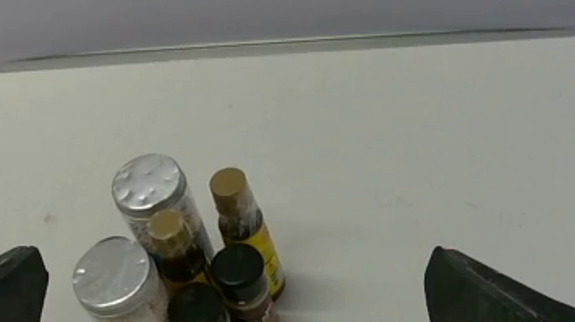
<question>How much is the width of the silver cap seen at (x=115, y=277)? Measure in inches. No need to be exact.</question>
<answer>Roughly 2 inches</answer>
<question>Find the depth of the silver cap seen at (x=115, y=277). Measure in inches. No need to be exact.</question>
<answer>Roughly 17 inches</answer>
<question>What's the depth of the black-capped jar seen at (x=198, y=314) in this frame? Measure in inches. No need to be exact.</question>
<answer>Roughly 18 inches</answer>
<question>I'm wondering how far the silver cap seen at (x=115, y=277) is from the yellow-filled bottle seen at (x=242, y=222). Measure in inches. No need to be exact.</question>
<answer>Roughly 4 inches</answer>
